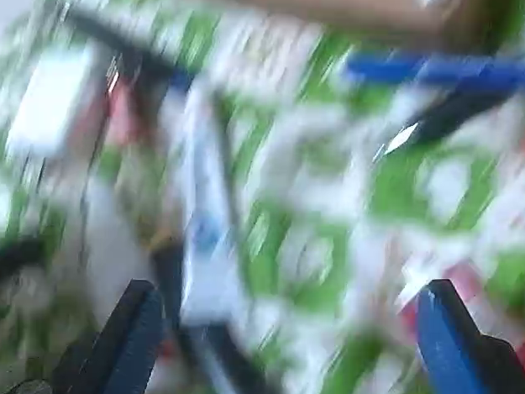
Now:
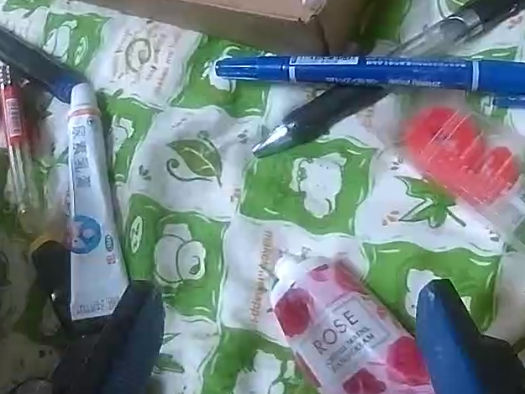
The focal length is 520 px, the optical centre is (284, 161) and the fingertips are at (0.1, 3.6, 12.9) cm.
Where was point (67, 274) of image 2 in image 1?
[182, 274]
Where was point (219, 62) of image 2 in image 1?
[345, 61]
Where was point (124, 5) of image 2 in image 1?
[238, 1]
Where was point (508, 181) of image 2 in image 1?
out of view
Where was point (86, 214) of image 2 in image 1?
[205, 213]
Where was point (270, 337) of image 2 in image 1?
[394, 340]
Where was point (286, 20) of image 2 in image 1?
[413, 19]
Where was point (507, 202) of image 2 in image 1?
out of view
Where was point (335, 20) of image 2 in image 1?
[461, 21]
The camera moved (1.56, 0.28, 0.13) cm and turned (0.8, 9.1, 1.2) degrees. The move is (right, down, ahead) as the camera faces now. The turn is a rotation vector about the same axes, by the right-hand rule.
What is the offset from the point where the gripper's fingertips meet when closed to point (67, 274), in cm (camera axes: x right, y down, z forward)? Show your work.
Same point in image 1: (182, 274)
Lens distortion: too large to triangulate
Depth by eye ≈ 18.2 cm
Right of the camera ≈ -8.2 cm
Down from the camera ≈ 4.3 cm
From the fingertips = (right, down, depth) − fingertips = (-8.2, 4.3, 18.2) − (0.1, 3.6, 12.9) = (-8.3, 0.7, 5.3) cm
Between the fingers? no
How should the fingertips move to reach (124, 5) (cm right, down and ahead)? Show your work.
Same point in image 1: (238, 1)
Lens distortion: too large to triangulate
Depth by eye ≈ 21.0 cm
Right of the camera ≈ -6.9 cm
Down from the camera ≈ -6.7 cm
From the fingertips = (right, down, depth) − fingertips = (-6.9, -6.7, 21.0) − (0.1, 3.6, 12.9) = (-7.0, -10.3, 8.1) cm
Between the fingers? no
